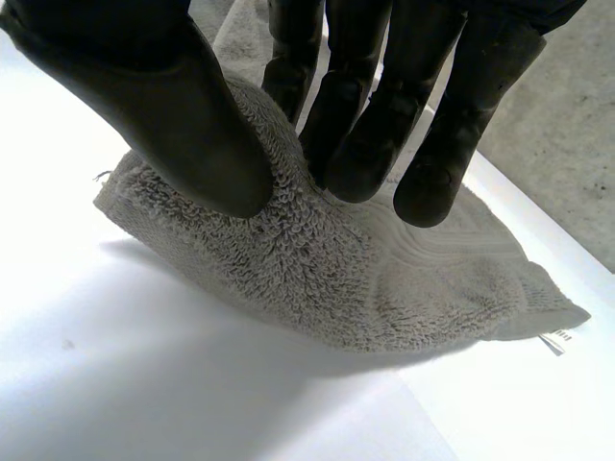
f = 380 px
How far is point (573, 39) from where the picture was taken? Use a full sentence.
Point (573, 39) sits 55.7cm from the camera.
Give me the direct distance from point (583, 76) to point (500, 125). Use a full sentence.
The actual distance between point (583, 76) and point (500, 125) is close to 12.7cm.
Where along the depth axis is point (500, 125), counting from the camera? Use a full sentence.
Point (500, 125) sits 63.6cm from the camera.
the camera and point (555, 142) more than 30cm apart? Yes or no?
yes
